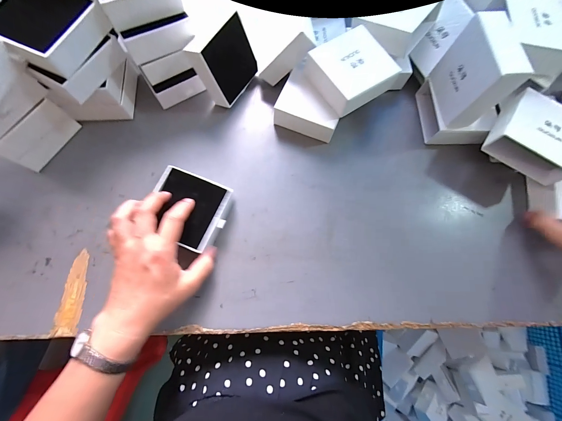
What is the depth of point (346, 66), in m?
0.321
